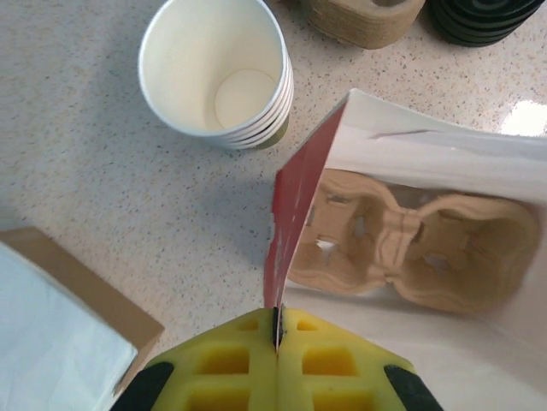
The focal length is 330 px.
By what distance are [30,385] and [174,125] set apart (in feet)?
1.11

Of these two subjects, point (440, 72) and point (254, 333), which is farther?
point (440, 72)

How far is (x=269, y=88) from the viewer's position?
290 millimetres

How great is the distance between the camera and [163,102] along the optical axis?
8.03 inches

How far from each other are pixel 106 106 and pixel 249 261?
9.55 inches

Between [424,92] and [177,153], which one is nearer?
[424,92]

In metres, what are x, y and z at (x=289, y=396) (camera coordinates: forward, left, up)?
(0.054, -0.003, -0.031)

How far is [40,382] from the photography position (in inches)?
13.44

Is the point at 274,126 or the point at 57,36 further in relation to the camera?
the point at 57,36

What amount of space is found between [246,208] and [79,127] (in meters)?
0.22

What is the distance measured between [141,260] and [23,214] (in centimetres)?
16.2

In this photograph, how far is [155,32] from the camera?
0.640 ft

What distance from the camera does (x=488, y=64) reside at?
32.9 cm

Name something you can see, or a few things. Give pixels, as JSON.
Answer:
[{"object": "paper bag", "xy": [427, 154]}]

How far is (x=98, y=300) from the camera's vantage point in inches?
13.88

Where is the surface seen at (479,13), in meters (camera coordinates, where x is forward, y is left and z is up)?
(0.281, -0.175, 0.163)

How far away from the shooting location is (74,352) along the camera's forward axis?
33.5 cm

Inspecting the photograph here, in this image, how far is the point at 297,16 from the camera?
1.147 feet
